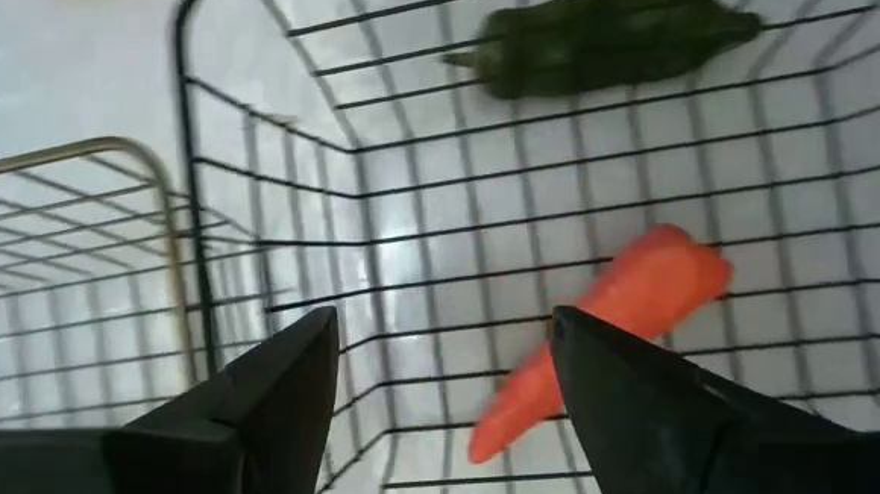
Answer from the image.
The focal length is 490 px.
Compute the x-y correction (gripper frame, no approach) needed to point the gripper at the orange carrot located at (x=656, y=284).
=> The sideways and vertical offset from the gripper's axis to the orange carrot located at (x=656, y=284) is 9.6 cm right and 2.9 cm down.
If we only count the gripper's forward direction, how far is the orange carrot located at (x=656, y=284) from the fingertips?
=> Along where the gripper points, the separation between its tips and the orange carrot located at (x=656, y=284) is 8.9 cm.
